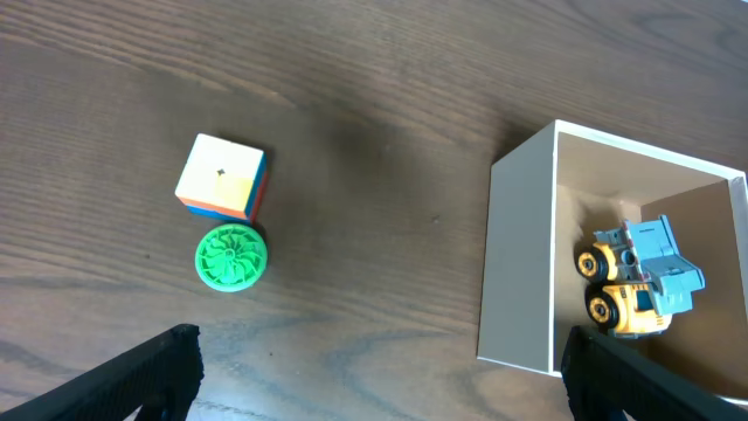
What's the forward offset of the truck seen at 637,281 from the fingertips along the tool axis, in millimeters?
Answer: roughly 194 millimeters
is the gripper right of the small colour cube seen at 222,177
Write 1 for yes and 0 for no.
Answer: 1
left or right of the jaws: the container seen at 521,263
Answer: right
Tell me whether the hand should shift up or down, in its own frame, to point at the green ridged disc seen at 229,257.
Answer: down
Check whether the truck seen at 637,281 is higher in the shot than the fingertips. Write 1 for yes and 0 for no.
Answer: 1
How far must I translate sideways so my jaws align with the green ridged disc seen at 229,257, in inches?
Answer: 4.3 inches left
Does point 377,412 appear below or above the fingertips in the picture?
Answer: below
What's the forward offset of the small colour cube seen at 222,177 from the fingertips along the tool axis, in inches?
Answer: roughly 7.3 inches
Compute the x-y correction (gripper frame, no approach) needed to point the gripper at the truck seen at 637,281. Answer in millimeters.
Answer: 224 millimeters right, 125 millimeters down
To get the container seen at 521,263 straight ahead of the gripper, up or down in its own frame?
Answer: down
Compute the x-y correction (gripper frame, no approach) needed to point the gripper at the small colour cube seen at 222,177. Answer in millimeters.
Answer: 112 millimeters left, 27 millimeters down
